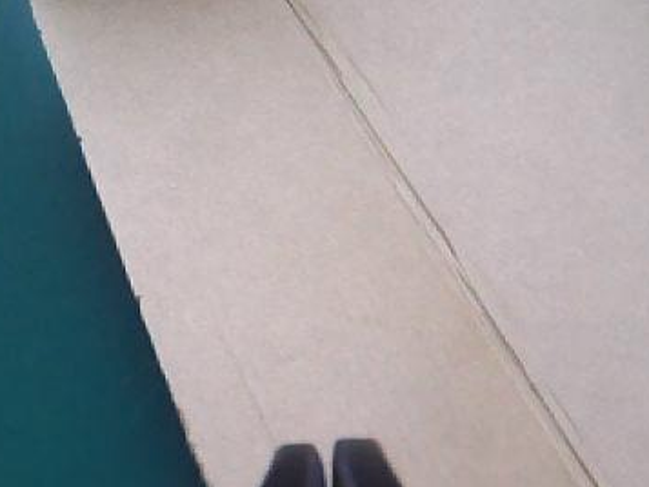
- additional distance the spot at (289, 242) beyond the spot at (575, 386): 4 cm
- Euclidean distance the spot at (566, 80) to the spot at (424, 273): 9 cm
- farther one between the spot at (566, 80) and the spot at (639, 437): the spot at (566, 80)
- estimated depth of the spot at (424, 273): 28 cm
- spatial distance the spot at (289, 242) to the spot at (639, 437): 12 cm
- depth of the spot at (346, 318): 28 cm
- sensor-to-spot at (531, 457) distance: 25 cm
